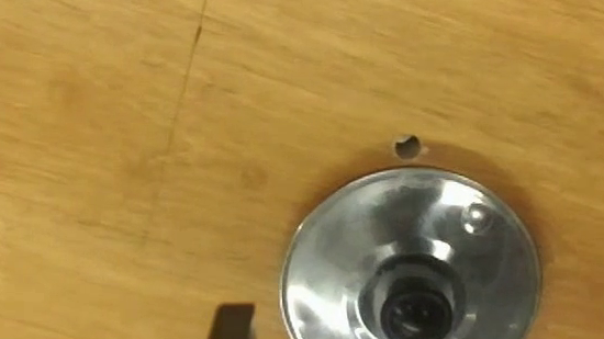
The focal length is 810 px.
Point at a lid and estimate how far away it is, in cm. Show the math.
Location: (411, 273)
Endpoints: (281, 284), (540, 284)
Apparent span = 540 - 281 = 259 px
True span ≈ 9.6 cm
Distance from the camera = focal length * true span / apparent span = 810 * 9.6 / 259 = 30.0 cm
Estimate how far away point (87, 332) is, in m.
0.313
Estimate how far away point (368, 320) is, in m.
0.301
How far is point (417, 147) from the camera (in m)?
0.292
